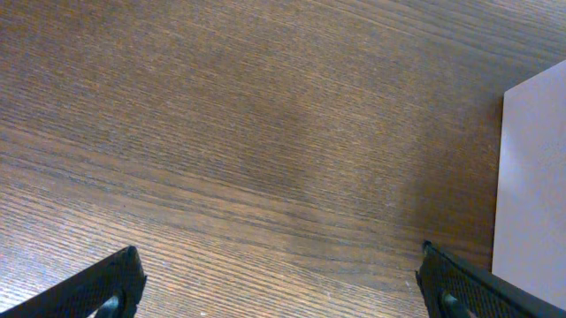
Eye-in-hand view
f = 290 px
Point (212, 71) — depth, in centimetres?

About 18.2 cm.

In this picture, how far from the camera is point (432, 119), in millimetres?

About 187 mm.

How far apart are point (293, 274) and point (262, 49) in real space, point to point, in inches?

About 5.5 in.

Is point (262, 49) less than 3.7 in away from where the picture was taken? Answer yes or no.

No.

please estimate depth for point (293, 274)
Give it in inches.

About 6.3 in.

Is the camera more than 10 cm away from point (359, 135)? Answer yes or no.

Yes.

